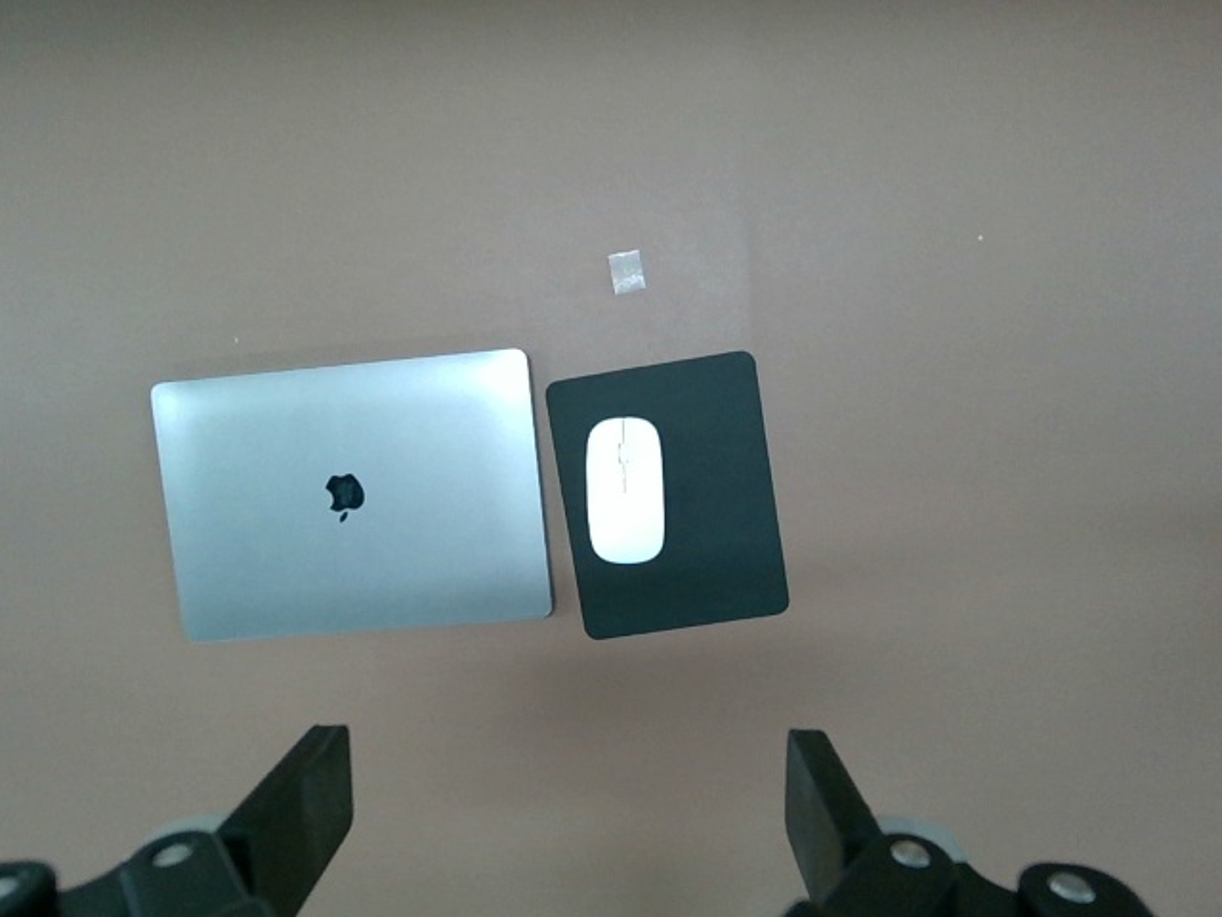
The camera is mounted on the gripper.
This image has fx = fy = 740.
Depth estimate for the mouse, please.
56.6 cm
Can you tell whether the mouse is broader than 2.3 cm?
yes
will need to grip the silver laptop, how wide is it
20.8 cm
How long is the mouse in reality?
11.2 cm
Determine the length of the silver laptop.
30.1 cm
